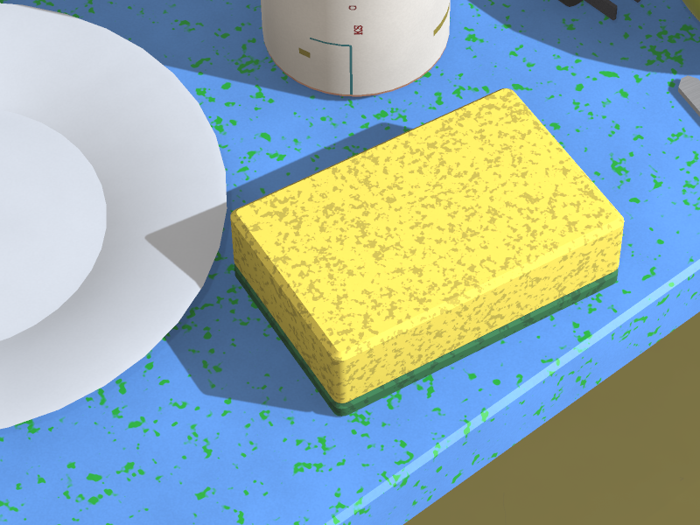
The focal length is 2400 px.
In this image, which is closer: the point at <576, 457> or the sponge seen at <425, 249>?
the sponge seen at <425, 249>
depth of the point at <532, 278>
750 millimeters
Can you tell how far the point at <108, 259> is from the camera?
782 millimeters
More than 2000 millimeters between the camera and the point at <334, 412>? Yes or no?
no
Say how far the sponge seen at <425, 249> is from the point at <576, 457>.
1093 millimeters
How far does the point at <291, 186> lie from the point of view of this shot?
766 millimeters
